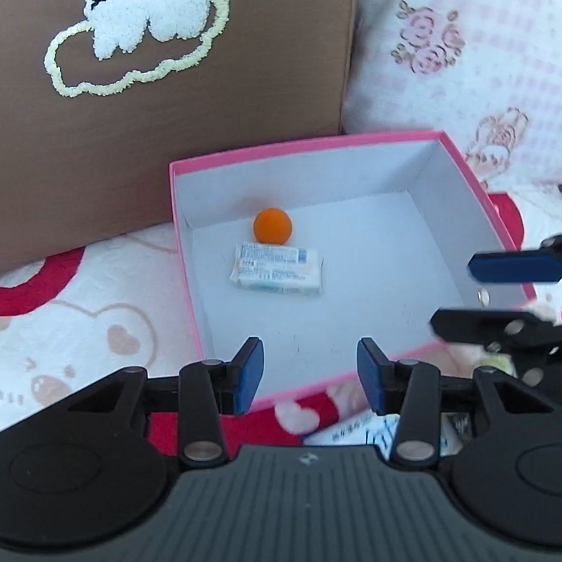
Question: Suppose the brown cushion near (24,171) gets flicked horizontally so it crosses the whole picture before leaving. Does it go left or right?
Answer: right

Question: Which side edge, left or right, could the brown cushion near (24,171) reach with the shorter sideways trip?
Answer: left

